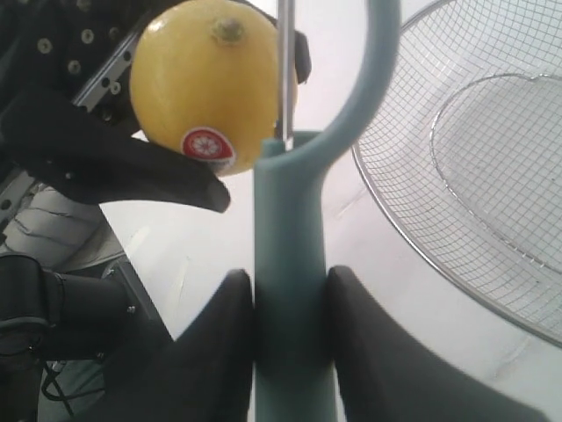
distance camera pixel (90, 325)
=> 19.2 in
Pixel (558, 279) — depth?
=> 11.8 in
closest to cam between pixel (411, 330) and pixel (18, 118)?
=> Pixel (18, 118)
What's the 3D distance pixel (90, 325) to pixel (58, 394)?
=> 5.2 in
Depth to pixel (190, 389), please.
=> 2.7 in
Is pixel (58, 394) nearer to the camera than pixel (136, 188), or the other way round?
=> Pixel (136, 188)
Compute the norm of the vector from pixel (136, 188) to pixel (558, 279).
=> 11.4 in
